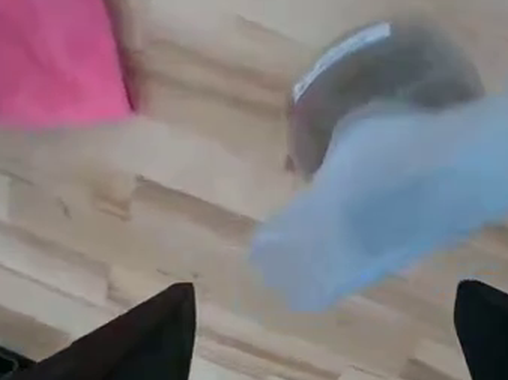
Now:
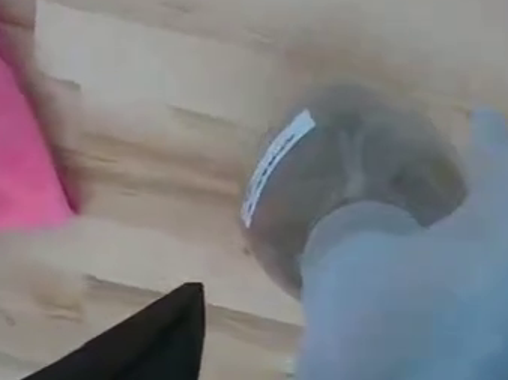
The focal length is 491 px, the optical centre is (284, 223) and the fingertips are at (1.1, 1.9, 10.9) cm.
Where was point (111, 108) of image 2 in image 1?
[182, 15]
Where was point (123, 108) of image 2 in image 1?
[189, 14]
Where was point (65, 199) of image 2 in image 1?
[126, 95]
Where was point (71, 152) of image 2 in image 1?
[137, 53]
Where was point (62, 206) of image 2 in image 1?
[122, 101]
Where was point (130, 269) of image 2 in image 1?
[177, 174]
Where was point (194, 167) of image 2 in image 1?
[248, 78]
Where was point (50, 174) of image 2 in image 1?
[115, 70]
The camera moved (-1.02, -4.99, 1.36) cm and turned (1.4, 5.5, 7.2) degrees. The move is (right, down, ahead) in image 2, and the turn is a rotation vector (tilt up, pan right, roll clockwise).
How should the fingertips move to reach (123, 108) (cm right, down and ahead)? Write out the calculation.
Match in image 1: (189, 14)
Lens distortion: small
Without the rotation = (189, 14) rotated by (-1.4, -5.5, -7.2) degrees = (115, 39)
Parallax in y = 39 − 108 = -69 px
Pixels from centre = 39 − 223 = -184 px
Depth = (focal length × move down − pixels from centre × move ahead) ÷ parallax = (491 × (-4.99) − (-184) × 1.36) ÷ (-69) = (-2450.09 − (-250.24)) ÷ (-69) = -2199.85 ÷ (-69) = 31.9 cm
Right of the camera = (x − centre x) × depth ÷ focal length = (123 − 284) × 31.9 ÷ 491 = -10.5 cm
Down from the camera = (y − centre y) × depth ÷ focal length = (108 − 223) × 31.9 ÷ 491 = -7.5 cm
Offset = (right, down, depth) − fingertips = (-10.5, -7.5, 31.9) − (1.1, 1.9, 10.9) = (-11.6, -9.4, 21.0) cm
If I closed now, would that point be between the fingertips? no
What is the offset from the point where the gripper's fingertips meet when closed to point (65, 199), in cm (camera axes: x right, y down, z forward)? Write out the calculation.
Match in image 1: (126, 95)
Lens distortion: small
Without the rotation = (126, 95) rotated by (-1.4, -5.5, -7.2) degrees = (59, 128)
Parallax in y = 128 − 199 = -71 px
Pixels from centre = 128 − 223 = -95 px
Depth = (focal length × move down − pixels from centre × move ahead) ÷ parallax = (491 × (-4.99) − (-95) × 1.36) ÷ (-71) = (-2450.09 − (-129.2)) ÷ (-71) = -2320.89 ÷ (-71) = 32.7 cm
Right of the camera = (x − centre x) × depth ÷ focal length = (65 − 284) × 32.7 ÷ 491 = -14.6 cm
Down from the camera = (y − centre y) × depth ÷ focal length = (199 − 223) × 32.7 ÷ 491 = -1.6 cm
Offset = (right, down, depth) − fingertips = (-14.6, -1.6, 32.7) − (1.1, 1.9, 10.9) = (-15.7, -3.5, 21.8) cm
If I closed now, would that point be between the fingertips? no
